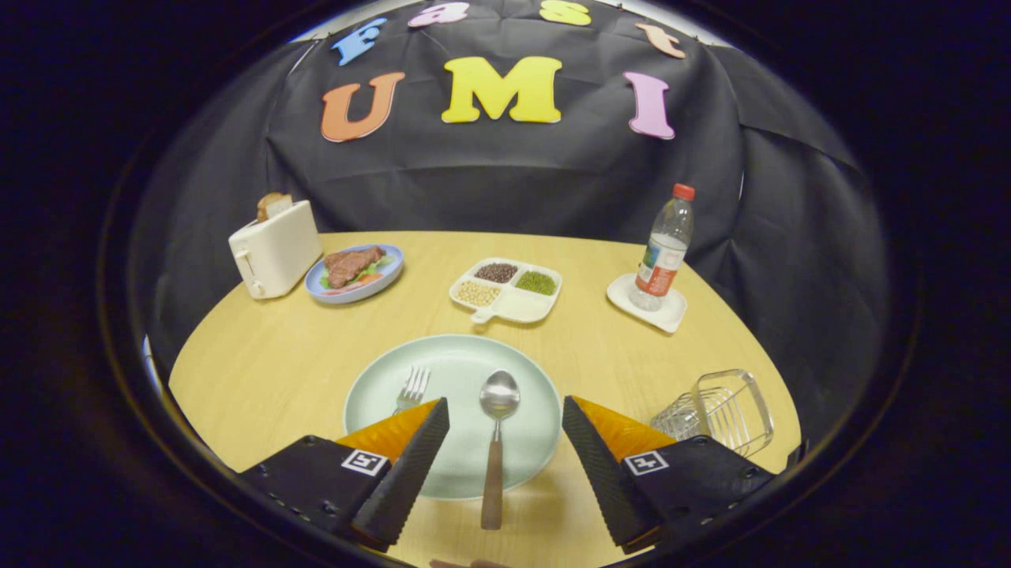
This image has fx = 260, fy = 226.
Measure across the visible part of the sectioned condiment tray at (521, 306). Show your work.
Real span ≈ 18.2 cm
Edges: (449, 290), (560, 289)
Span in the image = sqrt((560 - 449)^2 + (290 - 289)^2) = 111 px
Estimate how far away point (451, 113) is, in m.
0.553
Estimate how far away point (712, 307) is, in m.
0.393
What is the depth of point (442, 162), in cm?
64.1
